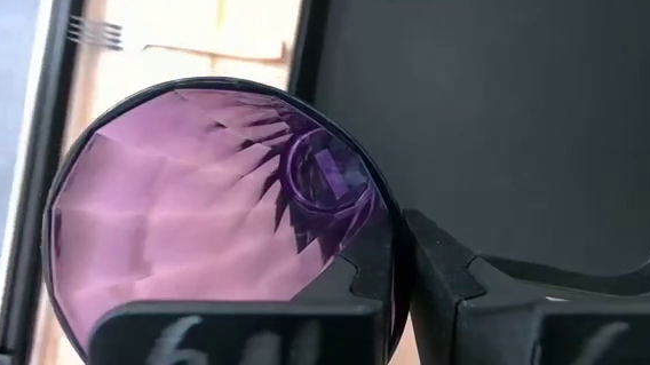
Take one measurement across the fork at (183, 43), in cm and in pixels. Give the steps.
True size ≈ 21.0 cm
Edges: (67, 29), (283, 56)
Size in the image = √((283 − 67)² + (56 − 29)²) = 218 px
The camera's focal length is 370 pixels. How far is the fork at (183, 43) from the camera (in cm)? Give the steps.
Depth = focal length × true size / size in the image = 370 × 21.0 / 218 = 35.6 cm
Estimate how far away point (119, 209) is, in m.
0.102
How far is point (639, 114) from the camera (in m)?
0.316
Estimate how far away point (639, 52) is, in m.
0.317
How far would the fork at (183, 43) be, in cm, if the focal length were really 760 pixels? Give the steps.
Depth = focal length × true size / size in the image = 760 × 21.0 / 218 = 73.2 cm
